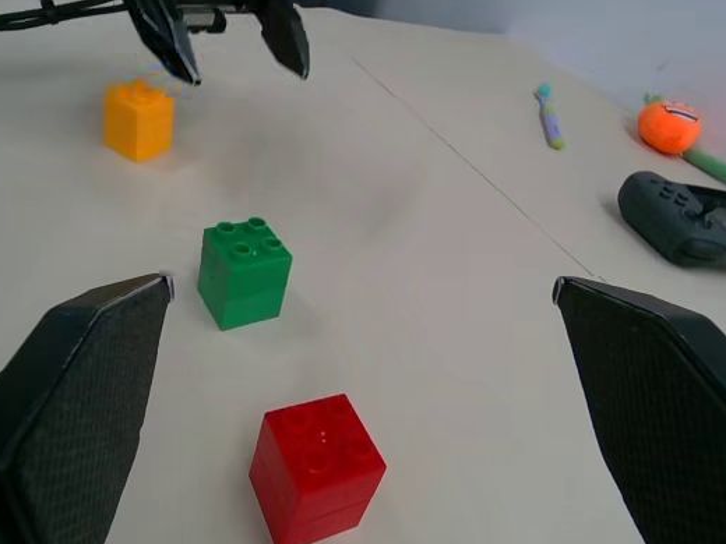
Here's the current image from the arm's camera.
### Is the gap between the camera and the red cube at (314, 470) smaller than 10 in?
Yes

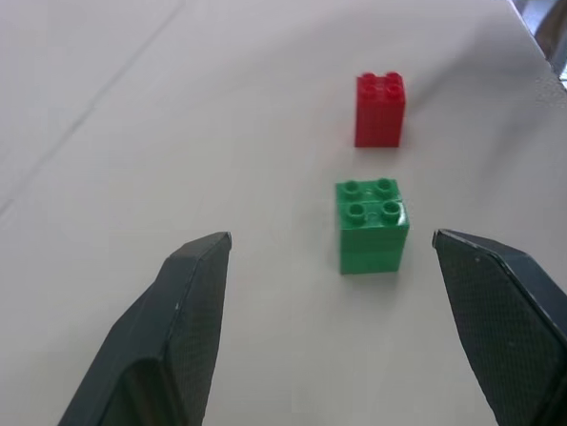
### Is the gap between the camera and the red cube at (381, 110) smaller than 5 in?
No

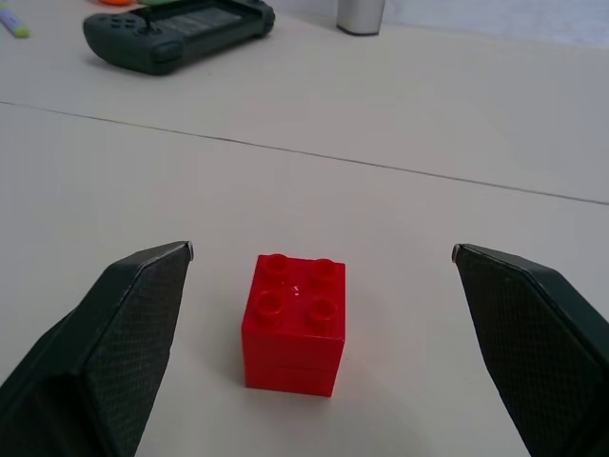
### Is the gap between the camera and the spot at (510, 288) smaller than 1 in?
No

